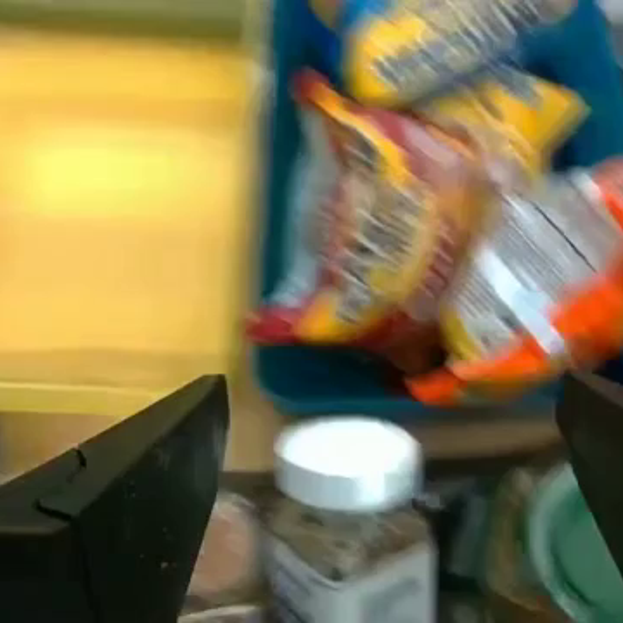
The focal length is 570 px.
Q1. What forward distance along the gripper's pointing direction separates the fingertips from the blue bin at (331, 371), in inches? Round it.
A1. 5 in

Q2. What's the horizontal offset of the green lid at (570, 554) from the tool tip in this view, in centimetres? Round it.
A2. 5 cm to the right

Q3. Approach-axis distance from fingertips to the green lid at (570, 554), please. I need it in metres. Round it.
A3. 0.02 m

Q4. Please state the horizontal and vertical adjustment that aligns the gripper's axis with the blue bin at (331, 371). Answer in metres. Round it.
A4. 0.02 m to the left / 0.05 m down

